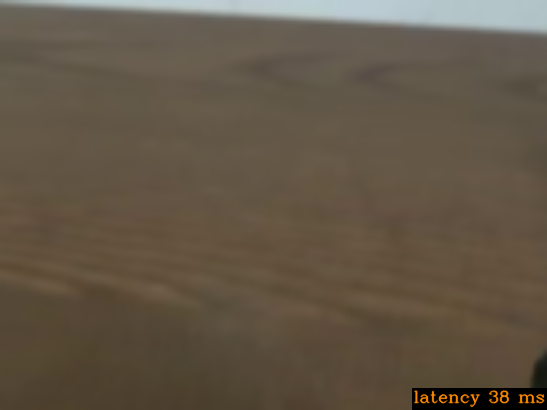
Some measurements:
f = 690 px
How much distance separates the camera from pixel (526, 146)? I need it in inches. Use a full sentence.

The distance from the camera to pixel (526, 146) is 18.2 inches.

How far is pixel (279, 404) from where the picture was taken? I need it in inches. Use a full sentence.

The image puts pixel (279, 404) at a depth of 11.6 inches.

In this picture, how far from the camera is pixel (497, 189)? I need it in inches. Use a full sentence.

The image puts pixel (497, 189) at a depth of 16.7 inches.

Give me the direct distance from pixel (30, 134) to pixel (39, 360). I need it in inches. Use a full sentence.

In the real scene, pixel (30, 134) and pixel (39, 360) are separated by 7.4 inches, point to point.

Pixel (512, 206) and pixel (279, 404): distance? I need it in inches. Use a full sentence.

The segment joining pixel (512, 206) and pixel (279, 404) has a length of 7.7 inches.

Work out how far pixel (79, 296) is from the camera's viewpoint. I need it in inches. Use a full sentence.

Looking through the camera, pixel (79, 296) is about 13.0 inches away.

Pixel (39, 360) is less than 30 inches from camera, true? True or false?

True

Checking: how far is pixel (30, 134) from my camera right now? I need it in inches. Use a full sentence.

From the lens, pixel (30, 134) is about 17.3 inches away.

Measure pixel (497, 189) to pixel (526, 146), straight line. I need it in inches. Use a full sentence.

The straight-line distance between pixel (497, 189) and pixel (526, 146) is 2.2 inches.

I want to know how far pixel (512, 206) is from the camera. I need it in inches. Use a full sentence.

From where the picture was taken, pixel (512, 206) is about 16.2 inches away.

